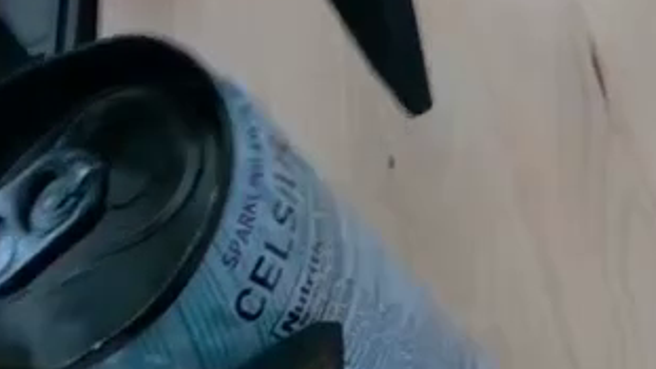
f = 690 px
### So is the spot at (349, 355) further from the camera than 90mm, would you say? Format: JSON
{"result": true}

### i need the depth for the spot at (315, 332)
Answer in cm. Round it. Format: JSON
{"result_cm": 10}

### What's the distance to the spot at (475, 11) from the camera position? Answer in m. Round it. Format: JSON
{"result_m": 0.30}

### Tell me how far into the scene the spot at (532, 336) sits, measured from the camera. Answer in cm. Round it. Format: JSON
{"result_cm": 22}

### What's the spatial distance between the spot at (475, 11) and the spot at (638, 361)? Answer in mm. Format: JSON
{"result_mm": 166}

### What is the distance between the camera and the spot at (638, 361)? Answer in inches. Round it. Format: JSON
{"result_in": 8}

